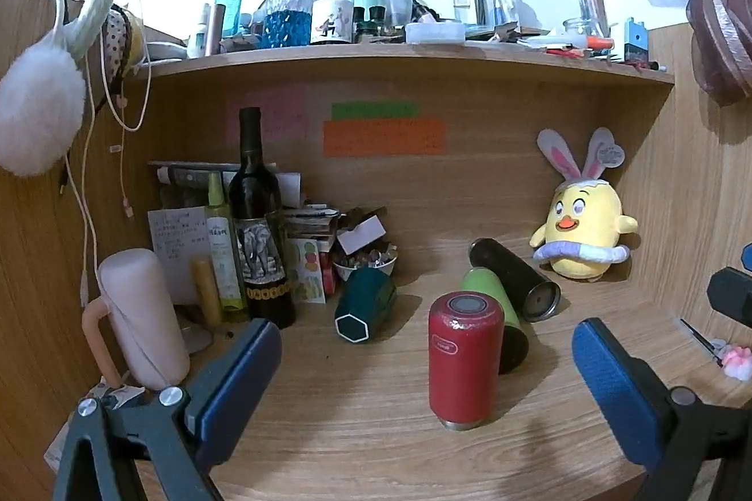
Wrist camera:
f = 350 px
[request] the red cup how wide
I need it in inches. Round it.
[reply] Around 2 inches.
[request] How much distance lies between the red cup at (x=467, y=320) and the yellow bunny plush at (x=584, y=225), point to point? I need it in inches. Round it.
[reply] Around 15 inches.
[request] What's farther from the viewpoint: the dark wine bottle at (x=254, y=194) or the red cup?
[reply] The dark wine bottle.
